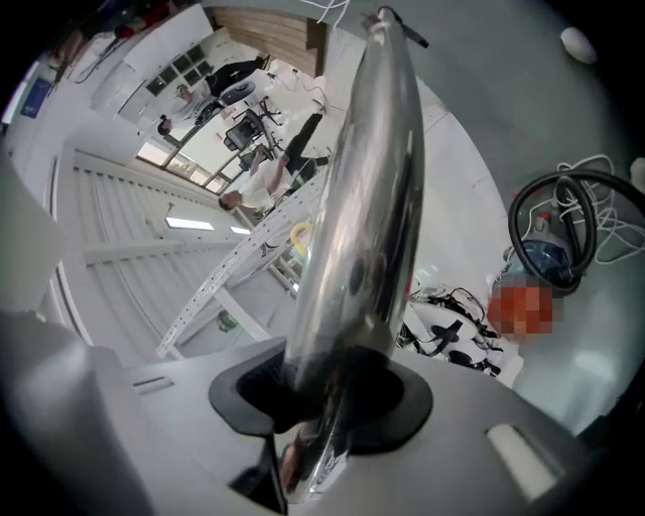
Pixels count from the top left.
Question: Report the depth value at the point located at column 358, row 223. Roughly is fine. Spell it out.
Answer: six centimetres

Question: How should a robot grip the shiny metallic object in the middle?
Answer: Firmly around its sides, to avoid slipping.

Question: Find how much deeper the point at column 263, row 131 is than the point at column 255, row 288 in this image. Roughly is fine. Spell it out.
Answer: one hundred seventy-six centimetres

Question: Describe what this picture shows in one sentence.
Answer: A wide-angle, tilted view of a bright indoor workspace shows a shiny metallic object in front of the camera, with people, a white table, cables and a dark hose around it.

